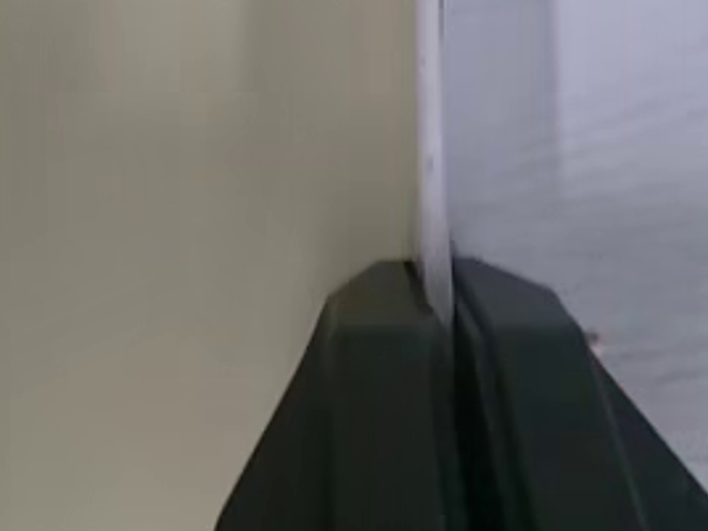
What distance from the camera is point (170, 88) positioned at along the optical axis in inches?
4.57

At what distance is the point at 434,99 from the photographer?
10.3 centimetres

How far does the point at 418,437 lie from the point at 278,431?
0.034ft

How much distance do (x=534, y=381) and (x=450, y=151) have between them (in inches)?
1.39

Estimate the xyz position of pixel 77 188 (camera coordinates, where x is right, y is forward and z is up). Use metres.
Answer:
(-0.031, 0.116, 0.009)

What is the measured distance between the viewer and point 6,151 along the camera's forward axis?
0.381 ft

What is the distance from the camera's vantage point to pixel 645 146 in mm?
104

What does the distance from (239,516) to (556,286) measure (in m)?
0.046

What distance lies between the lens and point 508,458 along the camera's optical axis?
0.219 feet

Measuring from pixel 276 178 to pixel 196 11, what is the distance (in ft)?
0.069

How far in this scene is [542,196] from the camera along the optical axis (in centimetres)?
10.2

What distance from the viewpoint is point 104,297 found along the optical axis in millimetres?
115

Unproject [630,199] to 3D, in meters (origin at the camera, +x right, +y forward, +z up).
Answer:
(0.027, 0.102, 0.007)

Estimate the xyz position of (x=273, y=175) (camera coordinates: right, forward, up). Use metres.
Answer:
(-0.009, 0.115, 0.010)

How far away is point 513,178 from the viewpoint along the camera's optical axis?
0.101 m

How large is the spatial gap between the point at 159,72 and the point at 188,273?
2.3 cm

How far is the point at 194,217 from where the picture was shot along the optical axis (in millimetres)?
116
